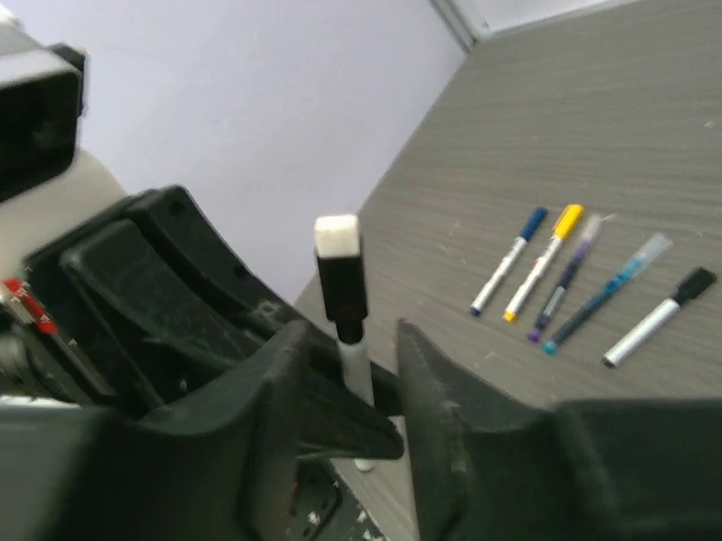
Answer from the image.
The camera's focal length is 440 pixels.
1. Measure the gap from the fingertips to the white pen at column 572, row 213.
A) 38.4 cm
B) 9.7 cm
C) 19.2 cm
A) 38.4 cm
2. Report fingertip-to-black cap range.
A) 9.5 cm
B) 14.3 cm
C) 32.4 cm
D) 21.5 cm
C) 32.4 cm
